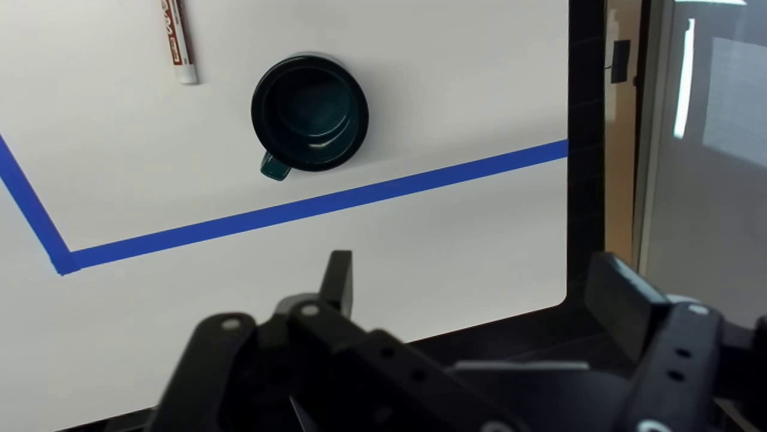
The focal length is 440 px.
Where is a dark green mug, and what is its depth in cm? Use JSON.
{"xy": [310, 114], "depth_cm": 47.1}
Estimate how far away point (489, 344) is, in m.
1.722
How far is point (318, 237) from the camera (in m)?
0.549
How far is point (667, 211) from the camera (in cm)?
138.6
